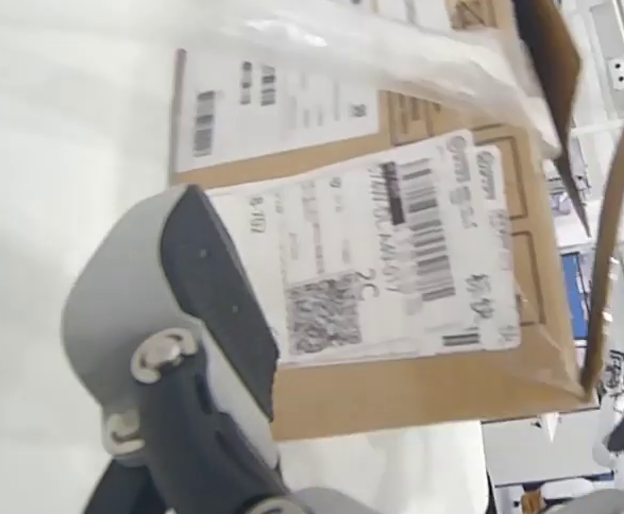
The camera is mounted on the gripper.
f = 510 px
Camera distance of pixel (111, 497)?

9.3 centimeters

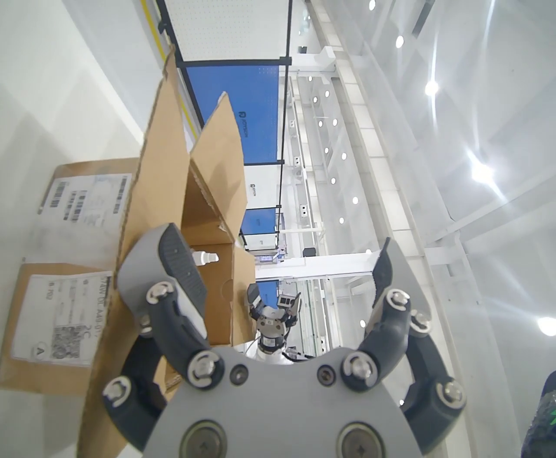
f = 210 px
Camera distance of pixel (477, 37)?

350.6 centimeters

